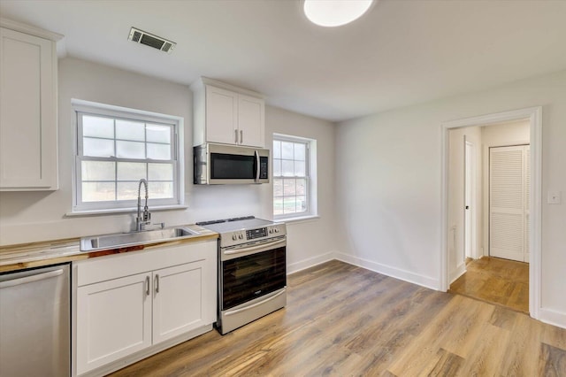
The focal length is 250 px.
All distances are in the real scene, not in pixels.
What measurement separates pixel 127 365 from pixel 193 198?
4.98 ft

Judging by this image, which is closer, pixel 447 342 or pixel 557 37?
pixel 557 37

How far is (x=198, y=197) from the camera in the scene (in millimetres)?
2805

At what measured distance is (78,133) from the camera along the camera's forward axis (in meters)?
2.21

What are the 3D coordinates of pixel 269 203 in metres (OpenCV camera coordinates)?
(-0.19, 0.20, 3.49)

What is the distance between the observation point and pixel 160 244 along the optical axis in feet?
6.46

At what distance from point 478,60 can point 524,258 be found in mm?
3673

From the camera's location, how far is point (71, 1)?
146 cm

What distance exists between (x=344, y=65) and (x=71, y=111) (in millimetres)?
2388

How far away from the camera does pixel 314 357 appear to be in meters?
1.97

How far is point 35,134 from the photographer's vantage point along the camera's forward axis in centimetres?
174

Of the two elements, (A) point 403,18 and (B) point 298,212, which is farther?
(B) point 298,212

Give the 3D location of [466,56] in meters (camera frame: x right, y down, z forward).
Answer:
(1.51, -1.09, 2.05)

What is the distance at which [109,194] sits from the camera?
2357 millimetres

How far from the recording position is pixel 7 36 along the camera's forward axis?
1.63 metres

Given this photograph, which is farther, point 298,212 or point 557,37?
point 298,212

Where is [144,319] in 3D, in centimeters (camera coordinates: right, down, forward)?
(-106, 101, 191)

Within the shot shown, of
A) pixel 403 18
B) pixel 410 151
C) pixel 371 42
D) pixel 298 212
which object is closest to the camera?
pixel 403 18

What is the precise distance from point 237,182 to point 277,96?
1179 mm

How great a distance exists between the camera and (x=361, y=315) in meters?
2.58

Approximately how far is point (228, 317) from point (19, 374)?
52.7 inches

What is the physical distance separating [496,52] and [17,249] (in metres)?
3.92

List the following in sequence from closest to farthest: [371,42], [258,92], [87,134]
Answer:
[371,42]
[87,134]
[258,92]
